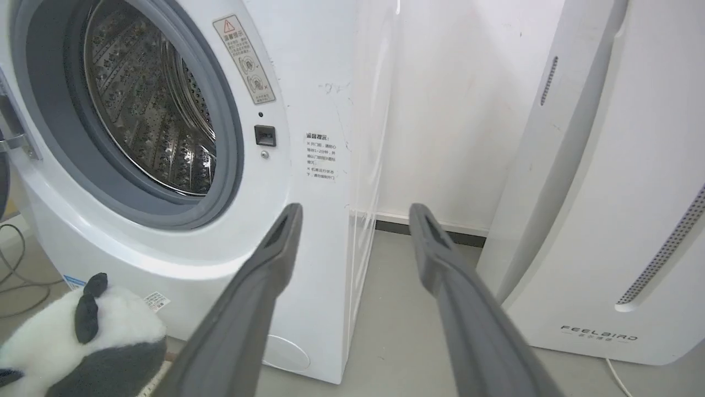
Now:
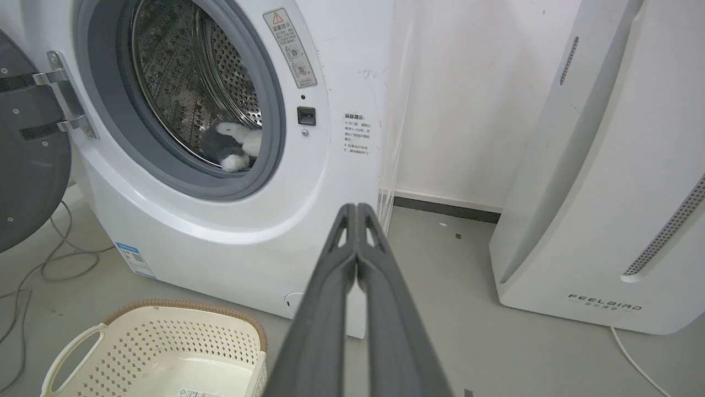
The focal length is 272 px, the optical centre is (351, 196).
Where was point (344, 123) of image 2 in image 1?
[306, 144]
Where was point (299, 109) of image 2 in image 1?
[257, 128]
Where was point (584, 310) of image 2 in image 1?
[578, 341]
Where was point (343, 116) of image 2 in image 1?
[305, 135]
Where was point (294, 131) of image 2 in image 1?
[252, 152]
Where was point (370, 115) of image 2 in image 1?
[335, 135]
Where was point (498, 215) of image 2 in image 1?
[483, 239]
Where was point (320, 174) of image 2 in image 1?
[283, 201]
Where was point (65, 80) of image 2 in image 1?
[3, 96]
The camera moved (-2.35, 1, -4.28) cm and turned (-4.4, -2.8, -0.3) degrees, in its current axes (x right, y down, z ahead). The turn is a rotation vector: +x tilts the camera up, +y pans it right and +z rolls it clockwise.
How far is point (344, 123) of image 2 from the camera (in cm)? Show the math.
Same point in image 1: (306, 144)
Lens distortion: small
With the camera's turn undone = (306, 144) rotated by (4.4, 2.8, 0.3) degrees = (319, 122)
Disparity in x = 319 - 344 = -25 px
Pixels from centre = 319 - 351 = -32 px
Depth = (focal length × move right - pixels from centre × move ahead) / disparity = (272 × (-2.35) - (-32) × (-4.28)) / (-25) = (-639.2 - 136.96) / (-25) = -776.16 / (-25) = 31.0 cm
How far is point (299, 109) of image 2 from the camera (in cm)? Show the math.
Same point in image 1: (257, 128)
Lens distortion: small
With the camera's turn undone = (257, 128) rotated by (4.4, 2.8, 0.3) degrees = (270, 106)
Disparity in x = 270 - 299 = -29 px
Pixels from centre = 270 - 351 = -81 px
Depth = (focal length × move right - pixels from centre × move ahead) / disparity = (272 × (-2.35) - (-81) × (-4.28)) / (-29) = (-639.2 - 346.68) / (-29) = -985.88 / (-29) = 34.0 cm
